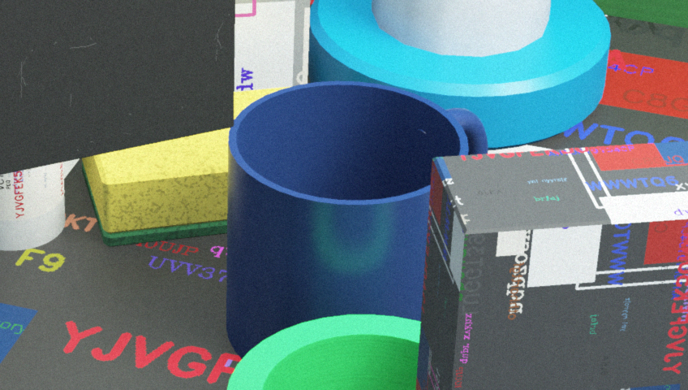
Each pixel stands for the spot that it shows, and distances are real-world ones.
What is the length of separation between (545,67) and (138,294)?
227 mm

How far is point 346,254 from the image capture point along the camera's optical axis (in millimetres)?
751

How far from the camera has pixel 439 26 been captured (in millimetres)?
940

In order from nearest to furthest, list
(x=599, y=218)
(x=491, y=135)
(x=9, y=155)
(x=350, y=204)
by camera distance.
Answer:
(x=599, y=218) < (x=9, y=155) < (x=350, y=204) < (x=491, y=135)

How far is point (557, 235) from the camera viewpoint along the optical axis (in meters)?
0.56

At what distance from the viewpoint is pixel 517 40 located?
0.95 meters

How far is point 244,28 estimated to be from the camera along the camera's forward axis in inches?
36.63

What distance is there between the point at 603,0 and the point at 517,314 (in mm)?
819

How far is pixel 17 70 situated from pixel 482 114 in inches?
12.08

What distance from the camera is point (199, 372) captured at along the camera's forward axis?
79.5 cm

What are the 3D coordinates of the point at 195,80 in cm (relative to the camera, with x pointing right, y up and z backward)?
(-5.1, 3.9, -70.6)

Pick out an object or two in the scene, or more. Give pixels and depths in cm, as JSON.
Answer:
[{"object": "mug", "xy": [328, 239], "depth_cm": 74.8}]

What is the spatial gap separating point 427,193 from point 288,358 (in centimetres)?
8.0

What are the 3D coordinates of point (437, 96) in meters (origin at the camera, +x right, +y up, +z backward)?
(0.042, 0.044, -0.924)

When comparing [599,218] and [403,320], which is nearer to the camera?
[599,218]

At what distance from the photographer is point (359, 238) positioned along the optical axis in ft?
2.45

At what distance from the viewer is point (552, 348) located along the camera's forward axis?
581 millimetres
